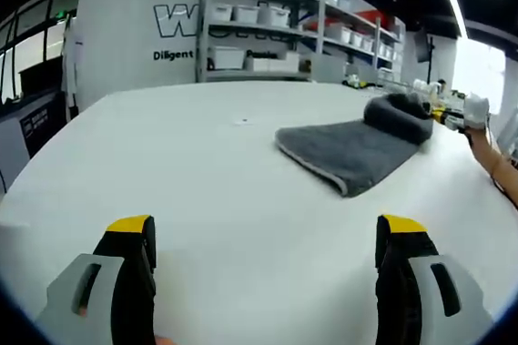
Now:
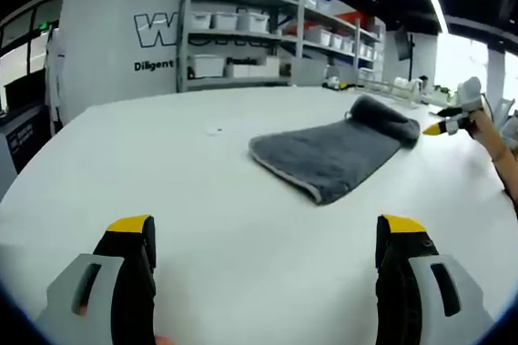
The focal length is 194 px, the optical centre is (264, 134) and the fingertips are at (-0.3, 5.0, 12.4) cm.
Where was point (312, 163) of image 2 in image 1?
[337, 156]
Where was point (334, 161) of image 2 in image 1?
[358, 156]
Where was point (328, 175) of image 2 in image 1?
[353, 169]
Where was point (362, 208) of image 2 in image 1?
[382, 204]
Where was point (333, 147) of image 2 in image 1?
[357, 142]
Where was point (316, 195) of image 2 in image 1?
[342, 187]
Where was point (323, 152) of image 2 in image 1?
[347, 147]
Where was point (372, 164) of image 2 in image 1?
[395, 160]
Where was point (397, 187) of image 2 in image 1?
[417, 186]
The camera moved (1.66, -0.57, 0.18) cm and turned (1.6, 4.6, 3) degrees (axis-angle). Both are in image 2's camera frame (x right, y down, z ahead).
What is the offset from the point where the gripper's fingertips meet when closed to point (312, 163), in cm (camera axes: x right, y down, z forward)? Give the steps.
Same point in image 1: (337, 156)
Lens distortion: too large to triangulate
Estimated depth ~ 25.9 cm
Right of the camera ~ 6.6 cm
Down from the camera ~ 4.0 cm
Offset = (right, down, depth) - fingertips = (6.6, 4.0, 25.9) - (-0.3, 5.0, 12.4) = (6.9, -1.0, 13.5) cm
Between the fingers? no
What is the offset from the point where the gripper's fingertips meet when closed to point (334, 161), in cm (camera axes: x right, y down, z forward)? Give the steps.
Same point in image 1: (358, 156)
Lens distortion: small
Corrected for the turn = (358, 156) rotated by (-1.6, -4.6, -3) degrees = (341, 156)
Parallax in x = 341 - 334 = 7 px, too small to triangulate
Estimated depth ~ 26.6 cm
Right of the camera ~ 10.1 cm
Down from the camera ~ 3.9 cm
Offset = (right, down, depth) - fingertips = (10.1, 3.9, 26.6) - (-0.3, 5.0, 12.4) = (10.4, -1.1, 14.2) cm
Between the fingers? no
